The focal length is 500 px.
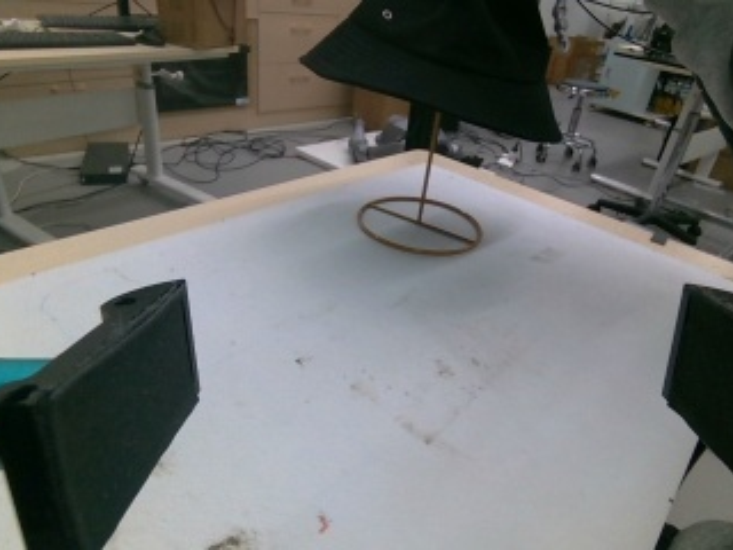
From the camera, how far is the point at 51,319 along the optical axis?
1.357 ft

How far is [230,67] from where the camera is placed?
2776 mm

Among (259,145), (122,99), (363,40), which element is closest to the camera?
(363,40)

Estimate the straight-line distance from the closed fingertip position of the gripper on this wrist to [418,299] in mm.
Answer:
383

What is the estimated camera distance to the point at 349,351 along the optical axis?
41.5 centimetres

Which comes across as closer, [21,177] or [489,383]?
[489,383]

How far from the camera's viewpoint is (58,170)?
85.95 inches

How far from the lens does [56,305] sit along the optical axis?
1.410 feet

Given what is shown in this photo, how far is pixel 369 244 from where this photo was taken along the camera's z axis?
1.908 ft

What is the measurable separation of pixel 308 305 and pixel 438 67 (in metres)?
0.256

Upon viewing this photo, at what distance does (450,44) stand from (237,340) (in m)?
0.332

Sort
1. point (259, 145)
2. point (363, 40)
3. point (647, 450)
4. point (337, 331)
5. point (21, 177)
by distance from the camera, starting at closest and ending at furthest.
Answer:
point (647, 450), point (337, 331), point (363, 40), point (21, 177), point (259, 145)

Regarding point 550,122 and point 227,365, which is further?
point 550,122

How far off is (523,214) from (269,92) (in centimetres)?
259.5

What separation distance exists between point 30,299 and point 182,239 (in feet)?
0.512

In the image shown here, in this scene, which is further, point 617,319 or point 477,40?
point 617,319

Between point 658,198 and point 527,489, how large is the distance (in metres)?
2.791

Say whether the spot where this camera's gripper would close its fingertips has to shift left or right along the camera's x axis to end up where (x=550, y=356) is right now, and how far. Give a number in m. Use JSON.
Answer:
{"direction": "right", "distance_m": 0.151}

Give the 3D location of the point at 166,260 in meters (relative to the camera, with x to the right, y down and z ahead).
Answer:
(-0.203, -0.015, 0.509)

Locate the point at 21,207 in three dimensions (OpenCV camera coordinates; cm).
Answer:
(-127.8, -25.1, 186.9)

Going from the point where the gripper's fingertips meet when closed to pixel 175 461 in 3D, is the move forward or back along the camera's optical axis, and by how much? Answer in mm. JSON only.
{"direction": "forward", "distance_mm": 197}

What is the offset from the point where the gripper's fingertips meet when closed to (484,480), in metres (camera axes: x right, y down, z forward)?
(0.064, 0.125, 0.206)

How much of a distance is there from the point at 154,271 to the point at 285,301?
135 mm

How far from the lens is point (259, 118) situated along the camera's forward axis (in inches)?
118.44

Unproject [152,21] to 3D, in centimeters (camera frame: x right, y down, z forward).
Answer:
(-74.6, -88.3, 174.4)

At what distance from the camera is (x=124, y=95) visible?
1910mm

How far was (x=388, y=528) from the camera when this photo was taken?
0.936 feet
